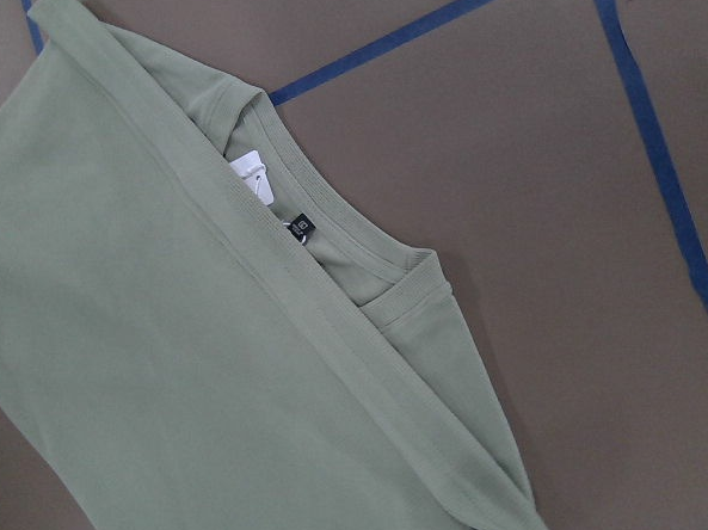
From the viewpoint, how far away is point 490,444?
1.089 feet

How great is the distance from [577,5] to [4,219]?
0.459 m

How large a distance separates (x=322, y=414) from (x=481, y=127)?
208 mm

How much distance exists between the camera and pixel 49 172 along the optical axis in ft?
1.448

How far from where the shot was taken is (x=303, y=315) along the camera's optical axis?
36.6 centimetres

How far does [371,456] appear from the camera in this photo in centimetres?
35.6

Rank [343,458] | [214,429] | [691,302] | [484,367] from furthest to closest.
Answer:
[214,429]
[343,458]
[484,367]
[691,302]

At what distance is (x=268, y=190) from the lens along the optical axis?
370mm

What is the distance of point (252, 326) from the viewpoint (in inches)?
15.01

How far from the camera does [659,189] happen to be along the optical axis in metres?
0.293

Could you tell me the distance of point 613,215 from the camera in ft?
0.990

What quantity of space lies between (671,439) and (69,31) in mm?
500

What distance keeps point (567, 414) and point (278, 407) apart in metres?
0.184

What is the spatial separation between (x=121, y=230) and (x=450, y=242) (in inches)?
9.85

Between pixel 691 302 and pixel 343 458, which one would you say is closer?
pixel 691 302

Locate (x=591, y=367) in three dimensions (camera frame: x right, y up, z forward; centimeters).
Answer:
(13.2, -5.7, 31.0)

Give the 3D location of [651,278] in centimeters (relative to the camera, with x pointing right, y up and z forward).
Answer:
(15.9, -0.7, 29.7)

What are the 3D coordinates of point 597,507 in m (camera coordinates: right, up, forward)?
(0.136, -0.136, 0.313)

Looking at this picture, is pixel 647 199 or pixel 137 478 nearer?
pixel 647 199

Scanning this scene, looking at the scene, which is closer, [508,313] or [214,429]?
[508,313]

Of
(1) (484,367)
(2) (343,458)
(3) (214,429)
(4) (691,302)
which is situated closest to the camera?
(4) (691,302)

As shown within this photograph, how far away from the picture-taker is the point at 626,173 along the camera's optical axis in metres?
0.298

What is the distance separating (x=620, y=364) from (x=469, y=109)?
167 mm
